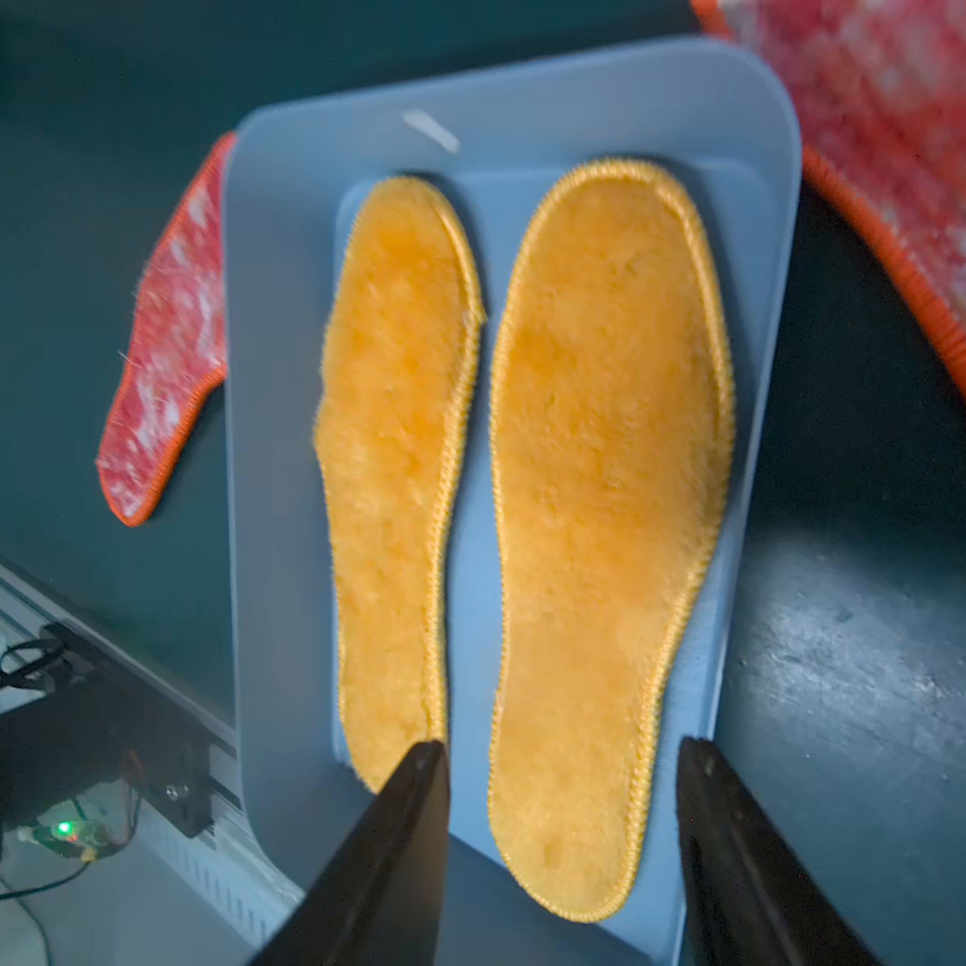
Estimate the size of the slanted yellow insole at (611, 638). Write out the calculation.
Physical size ≈ 22.7 cm
Edges: (610, 915), (613, 160)
Apparent size = √((613 − 610)² + (915 − 160)²) = 755 px
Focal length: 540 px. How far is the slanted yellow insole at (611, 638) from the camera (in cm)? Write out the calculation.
Depth = focal length × physical size ÷ apparent size = 540 × 22.7 ÷ 755 = 16.2 cm
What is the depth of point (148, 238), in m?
0.287
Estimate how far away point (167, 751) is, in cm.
31.8
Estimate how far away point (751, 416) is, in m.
0.152
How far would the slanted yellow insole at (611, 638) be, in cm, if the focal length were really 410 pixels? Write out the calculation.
Depth = focal length × physical size ÷ apparent size = 410 × 22.7 ÷ 755 = 12.3 cm
